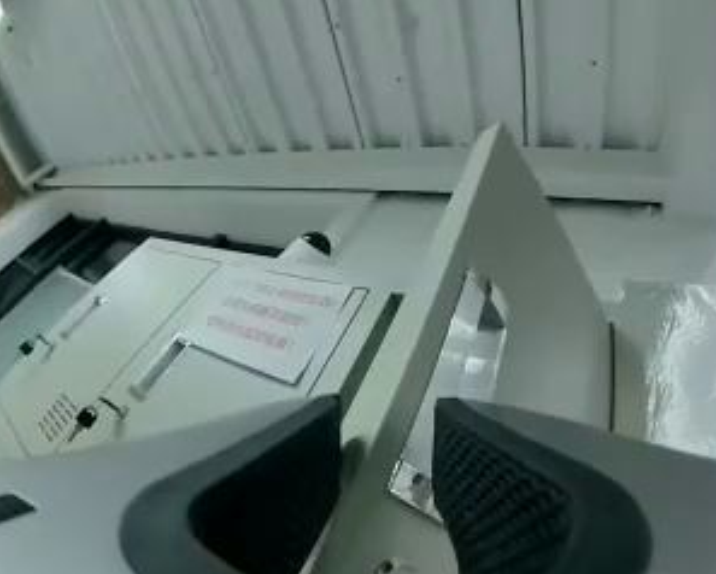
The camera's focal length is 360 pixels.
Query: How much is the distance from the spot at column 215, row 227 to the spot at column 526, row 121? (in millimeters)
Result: It comes to 1854 millimeters.
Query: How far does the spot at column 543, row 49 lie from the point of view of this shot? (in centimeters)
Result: The spot at column 543, row 49 sits about 99.9 centimeters away.
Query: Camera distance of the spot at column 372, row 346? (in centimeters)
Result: Roughly 42.9 centimeters from the viewpoint.
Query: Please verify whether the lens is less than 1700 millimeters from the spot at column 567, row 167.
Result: Yes.
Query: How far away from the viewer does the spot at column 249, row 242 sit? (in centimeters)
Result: 213.7 centimeters or so.
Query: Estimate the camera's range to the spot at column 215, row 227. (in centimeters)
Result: It's about 221.3 centimeters away.
